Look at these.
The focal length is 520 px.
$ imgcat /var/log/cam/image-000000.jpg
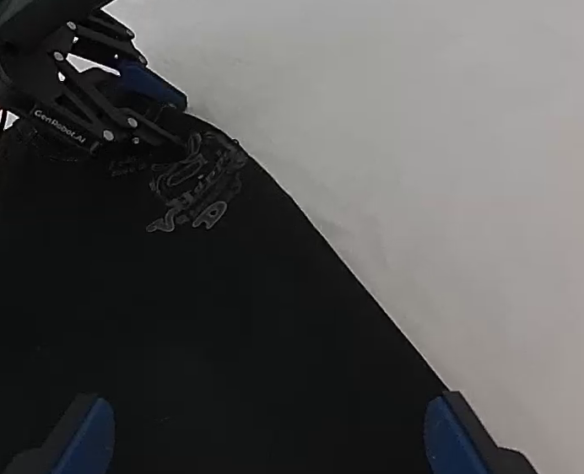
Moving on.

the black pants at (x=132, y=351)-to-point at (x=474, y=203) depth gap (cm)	5.2
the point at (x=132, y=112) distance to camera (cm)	28.9
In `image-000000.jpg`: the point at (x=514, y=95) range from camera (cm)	30.8
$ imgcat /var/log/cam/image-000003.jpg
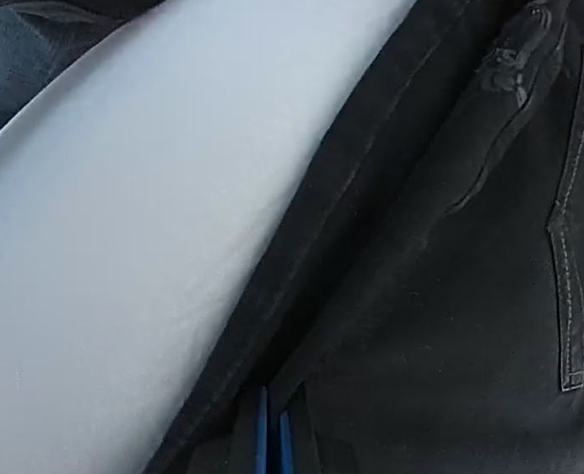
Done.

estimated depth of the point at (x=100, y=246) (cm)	12.6
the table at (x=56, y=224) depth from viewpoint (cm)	12.4
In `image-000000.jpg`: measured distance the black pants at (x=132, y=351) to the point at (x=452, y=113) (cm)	23.5
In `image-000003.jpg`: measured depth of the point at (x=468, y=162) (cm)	16.5
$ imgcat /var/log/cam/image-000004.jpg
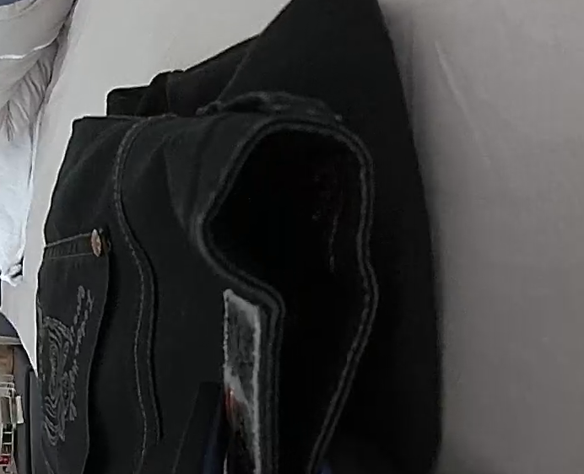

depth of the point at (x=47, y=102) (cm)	93.5
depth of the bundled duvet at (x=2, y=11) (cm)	67.0
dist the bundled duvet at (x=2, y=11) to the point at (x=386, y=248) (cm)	81.9
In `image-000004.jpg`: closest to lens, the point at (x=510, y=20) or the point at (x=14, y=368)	point at (x=510, y=20)
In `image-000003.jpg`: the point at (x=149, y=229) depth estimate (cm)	13.0
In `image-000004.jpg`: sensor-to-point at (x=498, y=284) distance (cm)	9.5
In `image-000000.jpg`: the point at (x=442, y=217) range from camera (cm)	26.4
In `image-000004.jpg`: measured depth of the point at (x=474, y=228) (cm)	10.1
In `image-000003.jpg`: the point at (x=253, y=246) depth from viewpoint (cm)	13.7
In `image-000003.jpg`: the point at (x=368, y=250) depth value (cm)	15.1
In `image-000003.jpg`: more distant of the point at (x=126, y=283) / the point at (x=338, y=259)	point at (x=338, y=259)
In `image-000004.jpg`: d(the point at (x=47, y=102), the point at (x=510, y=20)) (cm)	102.3
